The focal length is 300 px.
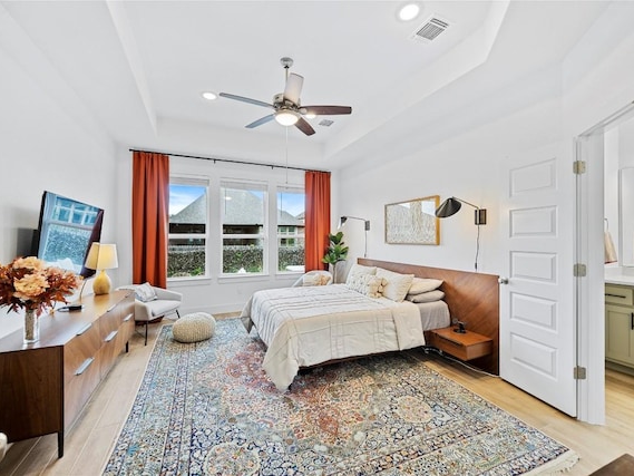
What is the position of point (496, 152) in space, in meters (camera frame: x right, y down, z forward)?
(1.81, -0.87, 3.03)

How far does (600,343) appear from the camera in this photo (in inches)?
85.3

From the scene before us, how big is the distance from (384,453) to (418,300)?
5.83ft

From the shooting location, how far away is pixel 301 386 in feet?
8.76

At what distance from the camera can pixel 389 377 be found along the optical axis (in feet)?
9.39

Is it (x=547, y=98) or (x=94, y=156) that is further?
(x=94, y=156)

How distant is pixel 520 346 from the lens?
103 inches

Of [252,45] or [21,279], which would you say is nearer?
[21,279]

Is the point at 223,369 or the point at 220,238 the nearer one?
the point at 223,369

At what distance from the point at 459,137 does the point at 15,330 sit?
14.4 feet

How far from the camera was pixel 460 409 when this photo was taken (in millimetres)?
2306

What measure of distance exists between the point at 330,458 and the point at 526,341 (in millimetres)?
1935

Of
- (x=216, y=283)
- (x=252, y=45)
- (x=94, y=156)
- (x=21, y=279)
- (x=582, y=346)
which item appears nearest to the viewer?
(x=21, y=279)

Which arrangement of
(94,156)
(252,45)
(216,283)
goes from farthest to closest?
(216,283)
(94,156)
(252,45)

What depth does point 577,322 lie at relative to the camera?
7.29 feet

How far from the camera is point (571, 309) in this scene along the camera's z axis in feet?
7.32

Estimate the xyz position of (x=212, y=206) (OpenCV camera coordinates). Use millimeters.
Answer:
(-1793, -533, 5060)

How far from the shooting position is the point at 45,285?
1.76 metres

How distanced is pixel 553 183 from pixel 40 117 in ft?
13.6

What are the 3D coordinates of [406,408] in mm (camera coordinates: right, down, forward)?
(695, 1332, 2332)

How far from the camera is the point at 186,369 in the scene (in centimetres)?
295

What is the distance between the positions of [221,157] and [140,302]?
8.44 ft

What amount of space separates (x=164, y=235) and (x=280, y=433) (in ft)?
11.8
